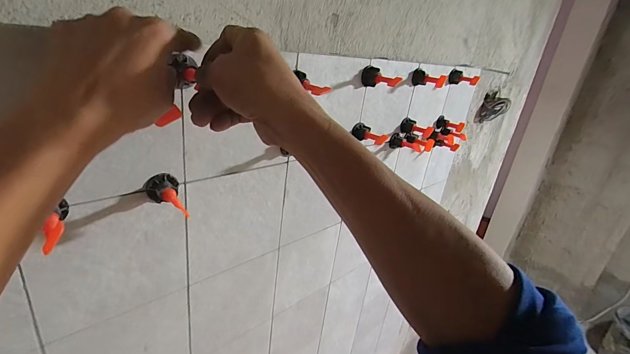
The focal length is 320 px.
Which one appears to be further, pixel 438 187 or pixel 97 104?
pixel 438 187

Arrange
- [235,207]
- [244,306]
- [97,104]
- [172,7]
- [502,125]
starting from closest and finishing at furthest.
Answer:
[97,104] → [172,7] → [235,207] → [244,306] → [502,125]

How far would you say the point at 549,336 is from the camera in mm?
184

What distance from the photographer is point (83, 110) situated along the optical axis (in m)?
0.20

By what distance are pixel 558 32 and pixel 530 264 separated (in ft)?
5.26

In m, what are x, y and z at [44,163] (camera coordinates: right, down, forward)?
(-0.147, -0.008, 0.176)

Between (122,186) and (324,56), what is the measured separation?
0.969 ft

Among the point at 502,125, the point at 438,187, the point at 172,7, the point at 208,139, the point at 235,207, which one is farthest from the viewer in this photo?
the point at 502,125

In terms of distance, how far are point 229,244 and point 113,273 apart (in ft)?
0.46

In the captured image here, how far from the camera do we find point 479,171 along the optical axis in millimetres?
1206

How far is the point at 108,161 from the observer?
306 mm

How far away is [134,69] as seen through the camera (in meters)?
0.21

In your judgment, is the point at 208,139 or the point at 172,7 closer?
the point at 172,7

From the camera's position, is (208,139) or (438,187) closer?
(208,139)

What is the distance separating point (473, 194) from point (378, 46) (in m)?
0.92

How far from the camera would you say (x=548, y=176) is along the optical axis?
7.390 ft

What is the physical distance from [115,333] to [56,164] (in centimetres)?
28.8

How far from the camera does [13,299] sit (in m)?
0.29

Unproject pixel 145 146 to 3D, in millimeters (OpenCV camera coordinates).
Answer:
(-169, -30, 323)

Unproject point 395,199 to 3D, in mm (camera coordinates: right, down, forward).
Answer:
(54, 15, 216)

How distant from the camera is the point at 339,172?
0.22 metres

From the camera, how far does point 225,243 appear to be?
44.4 centimetres

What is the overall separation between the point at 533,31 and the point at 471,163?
1.473 feet
